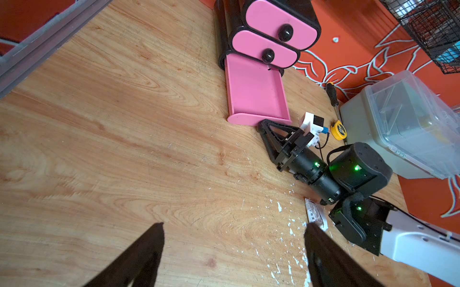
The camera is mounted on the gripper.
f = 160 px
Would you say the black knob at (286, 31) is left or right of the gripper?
Right
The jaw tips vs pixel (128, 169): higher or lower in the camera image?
Lower
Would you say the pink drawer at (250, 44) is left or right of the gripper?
Right
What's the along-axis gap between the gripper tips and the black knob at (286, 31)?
About 32.7cm
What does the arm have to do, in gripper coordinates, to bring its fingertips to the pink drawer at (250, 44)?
Right by 4.1cm / up by 10.4cm / forward by 35.5cm
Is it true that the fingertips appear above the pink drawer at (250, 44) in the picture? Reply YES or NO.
NO
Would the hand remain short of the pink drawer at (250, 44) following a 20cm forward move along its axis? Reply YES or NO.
YES
